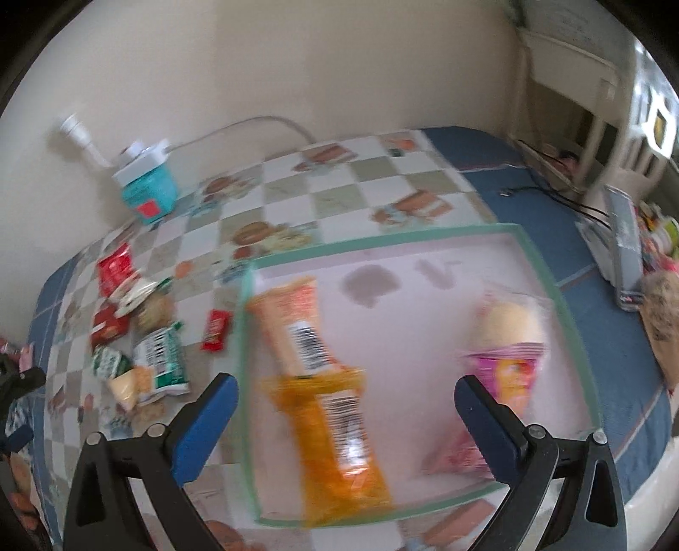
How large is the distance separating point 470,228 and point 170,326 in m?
0.325

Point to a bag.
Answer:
(662, 313)

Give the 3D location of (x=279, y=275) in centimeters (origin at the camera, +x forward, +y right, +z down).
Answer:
(25.9, -6.6, -2.4)

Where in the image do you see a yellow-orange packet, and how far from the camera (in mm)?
(339, 436), 142 mm

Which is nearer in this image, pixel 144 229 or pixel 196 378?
pixel 196 378

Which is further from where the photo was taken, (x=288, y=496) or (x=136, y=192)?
(x=136, y=192)

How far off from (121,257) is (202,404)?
342 mm

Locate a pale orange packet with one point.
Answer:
[293,321]

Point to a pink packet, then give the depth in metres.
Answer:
(504, 381), 0.132 metres

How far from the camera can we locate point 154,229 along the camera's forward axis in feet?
1.172

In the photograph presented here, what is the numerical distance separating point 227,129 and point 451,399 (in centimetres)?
49.6

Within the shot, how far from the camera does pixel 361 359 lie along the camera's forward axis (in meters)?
0.211

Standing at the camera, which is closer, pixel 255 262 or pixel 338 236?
pixel 255 262

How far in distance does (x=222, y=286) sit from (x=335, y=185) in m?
0.203

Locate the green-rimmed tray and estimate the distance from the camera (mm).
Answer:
(547, 279), 203 mm

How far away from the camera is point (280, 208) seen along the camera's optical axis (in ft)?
1.069

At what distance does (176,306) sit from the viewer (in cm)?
26.3

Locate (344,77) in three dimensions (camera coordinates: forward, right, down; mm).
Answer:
(321, 1, -373)

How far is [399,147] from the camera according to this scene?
377 mm

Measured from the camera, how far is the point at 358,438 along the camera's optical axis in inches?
5.73

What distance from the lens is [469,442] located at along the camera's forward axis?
0.132 m

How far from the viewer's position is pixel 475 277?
0.239 metres

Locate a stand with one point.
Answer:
[624, 246]
